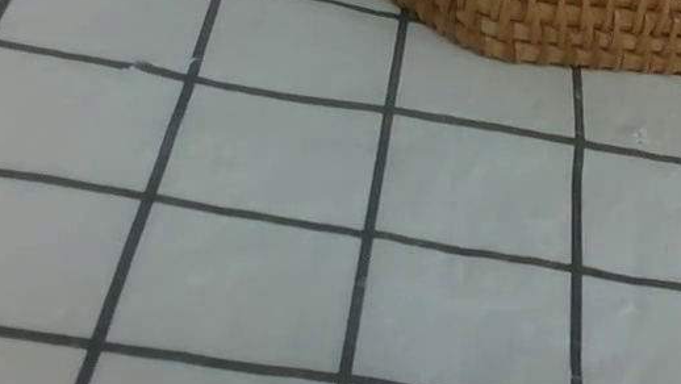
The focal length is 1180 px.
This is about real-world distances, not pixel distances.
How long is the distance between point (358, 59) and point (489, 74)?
3.3 cm

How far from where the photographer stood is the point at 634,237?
0.267 m

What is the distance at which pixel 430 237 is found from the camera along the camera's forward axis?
0.850ft

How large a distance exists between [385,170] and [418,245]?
23mm

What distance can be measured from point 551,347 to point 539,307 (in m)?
0.011

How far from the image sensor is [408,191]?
0.878 ft

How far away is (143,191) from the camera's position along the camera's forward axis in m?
0.258

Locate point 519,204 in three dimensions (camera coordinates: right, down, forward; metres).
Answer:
(0.041, 0.003, 0.269)

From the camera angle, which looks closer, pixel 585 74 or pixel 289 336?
pixel 289 336

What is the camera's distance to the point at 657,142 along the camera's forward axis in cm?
28.9

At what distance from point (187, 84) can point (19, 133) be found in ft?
0.128

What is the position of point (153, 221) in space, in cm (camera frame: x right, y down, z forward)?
(-3.8, 0.6, 25.3)

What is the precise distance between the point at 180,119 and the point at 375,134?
0.044m

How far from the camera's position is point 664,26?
295 millimetres

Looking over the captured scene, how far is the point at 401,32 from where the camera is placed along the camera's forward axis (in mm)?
305

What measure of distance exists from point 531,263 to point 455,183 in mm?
27

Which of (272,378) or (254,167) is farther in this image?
(254,167)

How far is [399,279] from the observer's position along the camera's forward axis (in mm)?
250

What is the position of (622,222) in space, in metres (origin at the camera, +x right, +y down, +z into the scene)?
(0.065, 0.007, 0.269)

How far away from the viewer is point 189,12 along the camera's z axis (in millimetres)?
300
